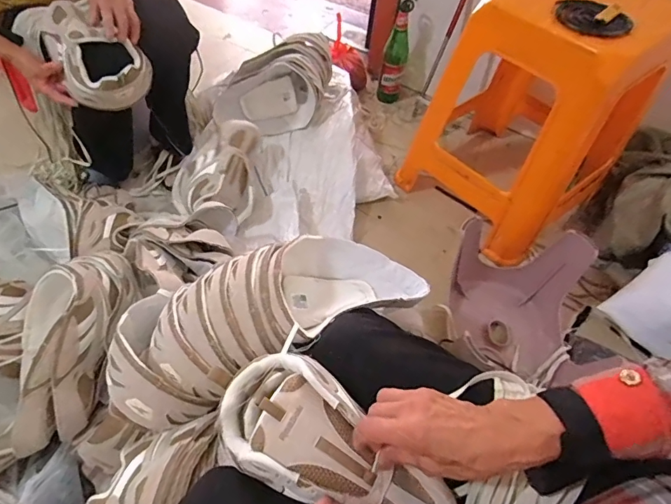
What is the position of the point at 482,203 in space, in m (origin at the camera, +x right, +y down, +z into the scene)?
(0.335, -0.111, 1.046)

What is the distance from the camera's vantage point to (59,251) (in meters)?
0.934

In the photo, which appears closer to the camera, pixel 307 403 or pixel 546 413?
pixel 546 413

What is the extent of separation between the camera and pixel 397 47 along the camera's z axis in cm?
131.9

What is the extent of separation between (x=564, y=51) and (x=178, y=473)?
0.857 m

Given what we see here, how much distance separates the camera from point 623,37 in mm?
780

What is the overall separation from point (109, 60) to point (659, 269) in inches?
45.27

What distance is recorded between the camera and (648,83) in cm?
115.6

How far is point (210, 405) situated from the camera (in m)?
0.554

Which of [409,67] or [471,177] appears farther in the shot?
[409,67]

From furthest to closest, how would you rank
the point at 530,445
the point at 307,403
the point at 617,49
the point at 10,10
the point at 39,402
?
the point at 10,10
the point at 617,49
the point at 39,402
the point at 307,403
the point at 530,445

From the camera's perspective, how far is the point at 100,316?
0.648 metres

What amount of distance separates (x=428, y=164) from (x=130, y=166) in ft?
2.498

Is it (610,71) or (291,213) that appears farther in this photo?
(291,213)

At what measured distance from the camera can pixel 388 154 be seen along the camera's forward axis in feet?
4.206

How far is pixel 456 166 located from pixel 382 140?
1.073 feet

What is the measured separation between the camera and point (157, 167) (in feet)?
3.528

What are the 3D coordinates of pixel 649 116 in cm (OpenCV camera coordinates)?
(83.1, -36.3, 124.8)

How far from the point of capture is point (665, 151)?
118.5 cm

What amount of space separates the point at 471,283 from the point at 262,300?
1.996ft

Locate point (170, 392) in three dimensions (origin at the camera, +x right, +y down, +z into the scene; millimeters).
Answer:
(-208, 175, 525)

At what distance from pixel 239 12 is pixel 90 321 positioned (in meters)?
1.733

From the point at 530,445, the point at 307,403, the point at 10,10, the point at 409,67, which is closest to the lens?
the point at 530,445
